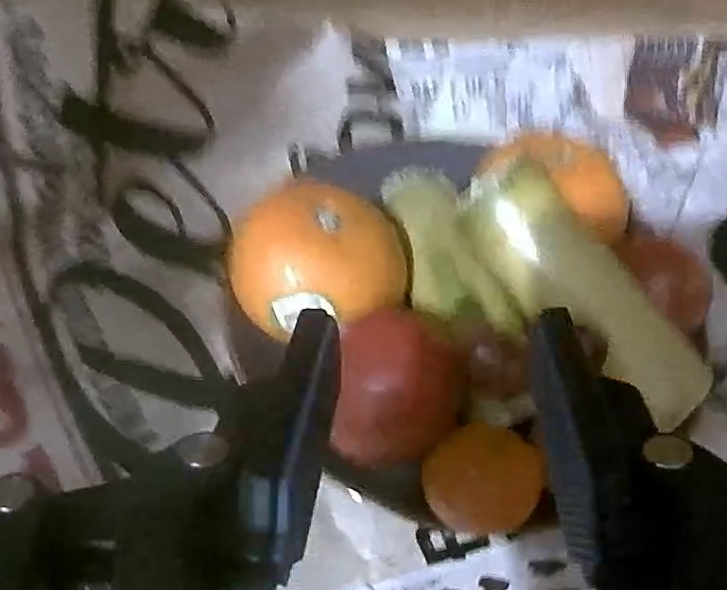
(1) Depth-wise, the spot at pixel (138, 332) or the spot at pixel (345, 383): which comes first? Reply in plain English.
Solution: Closer: the spot at pixel (345, 383)
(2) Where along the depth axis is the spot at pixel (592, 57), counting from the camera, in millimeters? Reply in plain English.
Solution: Approximately 379 mm.
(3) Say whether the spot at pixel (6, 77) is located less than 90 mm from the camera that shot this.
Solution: No.
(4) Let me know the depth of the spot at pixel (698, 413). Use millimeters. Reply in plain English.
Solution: About 234 mm.
